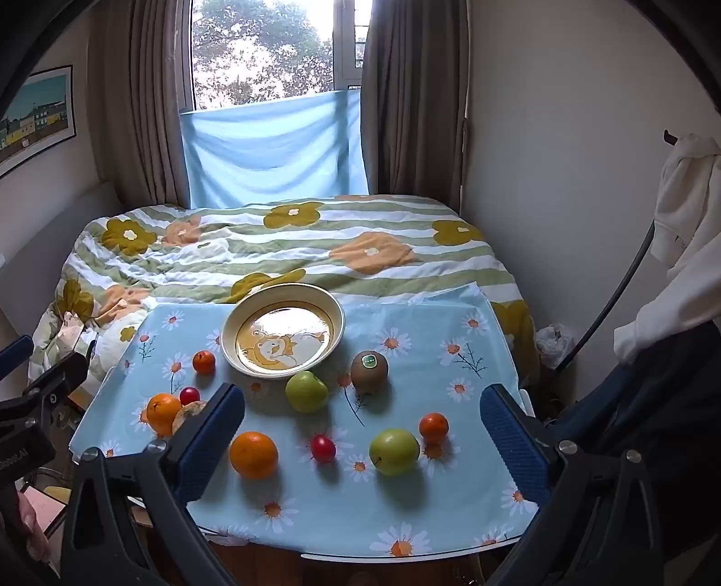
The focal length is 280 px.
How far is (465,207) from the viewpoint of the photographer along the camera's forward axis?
144.0cm

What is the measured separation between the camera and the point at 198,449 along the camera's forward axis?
68 mm

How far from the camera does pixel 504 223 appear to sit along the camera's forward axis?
1.085 m

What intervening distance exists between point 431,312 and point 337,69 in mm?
1504

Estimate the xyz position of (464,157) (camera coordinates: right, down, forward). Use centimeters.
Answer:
(56.4, -74.4, 132.3)

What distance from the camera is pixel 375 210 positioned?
48.50 inches

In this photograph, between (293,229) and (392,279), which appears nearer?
(392,279)

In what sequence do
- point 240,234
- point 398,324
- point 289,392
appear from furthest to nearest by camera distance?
point 240,234
point 398,324
point 289,392

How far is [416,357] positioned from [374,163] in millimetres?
1327

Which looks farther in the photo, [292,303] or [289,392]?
[292,303]

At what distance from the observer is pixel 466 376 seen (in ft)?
1.234

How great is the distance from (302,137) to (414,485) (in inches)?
65.41

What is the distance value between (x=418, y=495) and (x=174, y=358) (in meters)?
0.434

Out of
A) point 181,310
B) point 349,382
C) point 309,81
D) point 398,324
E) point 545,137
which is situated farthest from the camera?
point 309,81

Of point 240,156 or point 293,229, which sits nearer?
point 293,229

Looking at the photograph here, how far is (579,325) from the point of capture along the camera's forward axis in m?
0.671

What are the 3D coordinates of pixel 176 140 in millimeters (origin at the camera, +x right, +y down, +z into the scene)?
(-1065, -907, 1186)

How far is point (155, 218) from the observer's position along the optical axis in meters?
1.213

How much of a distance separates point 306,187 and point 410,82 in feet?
2.868

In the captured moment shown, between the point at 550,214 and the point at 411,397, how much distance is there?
2.738 ft

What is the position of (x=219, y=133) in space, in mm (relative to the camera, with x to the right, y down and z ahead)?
(-833, -956, 1304)

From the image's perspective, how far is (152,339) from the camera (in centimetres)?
43.0

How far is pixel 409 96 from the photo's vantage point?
45.92 inches
